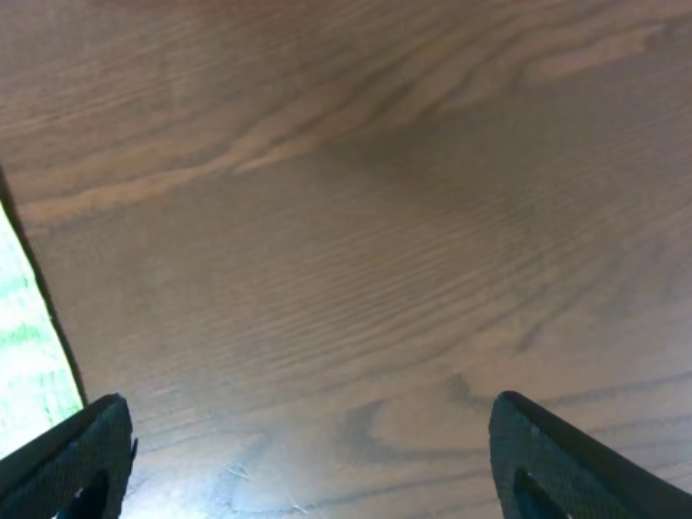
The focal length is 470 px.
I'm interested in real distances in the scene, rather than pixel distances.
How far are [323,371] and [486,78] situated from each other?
24.7 centimetres

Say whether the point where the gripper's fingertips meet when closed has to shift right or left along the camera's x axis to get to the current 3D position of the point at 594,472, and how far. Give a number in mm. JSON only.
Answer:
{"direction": "right", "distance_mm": 42}

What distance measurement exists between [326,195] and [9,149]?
0.778 ft

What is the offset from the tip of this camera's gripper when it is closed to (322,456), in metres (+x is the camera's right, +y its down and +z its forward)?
(-0.007, 0.095, 0.212)

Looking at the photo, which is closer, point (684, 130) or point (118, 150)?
point (118, 150)

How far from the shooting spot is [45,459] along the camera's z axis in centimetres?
6.3

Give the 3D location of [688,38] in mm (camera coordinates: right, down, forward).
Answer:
(260, -169, 379)

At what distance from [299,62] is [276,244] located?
141 mm

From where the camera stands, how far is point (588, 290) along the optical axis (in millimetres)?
340

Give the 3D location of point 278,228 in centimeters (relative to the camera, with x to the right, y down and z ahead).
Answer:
(-4.8, -2.2, 32.9)

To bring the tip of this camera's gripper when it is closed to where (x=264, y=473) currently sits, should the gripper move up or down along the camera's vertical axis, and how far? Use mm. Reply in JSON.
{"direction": "down", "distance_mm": 105}

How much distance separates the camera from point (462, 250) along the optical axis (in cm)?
33.7

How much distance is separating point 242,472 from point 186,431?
0.045m

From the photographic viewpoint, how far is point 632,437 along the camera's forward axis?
1.068ft

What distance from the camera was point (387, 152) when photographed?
344mm

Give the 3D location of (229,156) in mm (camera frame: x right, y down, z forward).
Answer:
(-85, -75, 335)

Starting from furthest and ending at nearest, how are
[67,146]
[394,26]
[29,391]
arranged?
1. [394,26]
2. [67,146]
3. [29,391]

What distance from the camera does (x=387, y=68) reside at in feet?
1.166

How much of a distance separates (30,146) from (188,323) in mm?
178

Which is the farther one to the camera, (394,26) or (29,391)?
(394,26)

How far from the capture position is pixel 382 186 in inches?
13.38

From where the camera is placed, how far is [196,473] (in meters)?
0.298

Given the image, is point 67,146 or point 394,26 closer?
point 67,146

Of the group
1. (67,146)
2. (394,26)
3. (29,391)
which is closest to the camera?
(29,391)

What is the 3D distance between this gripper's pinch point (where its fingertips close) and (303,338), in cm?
22.5

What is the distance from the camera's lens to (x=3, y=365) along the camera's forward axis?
296mm

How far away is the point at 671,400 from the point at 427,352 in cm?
16.6
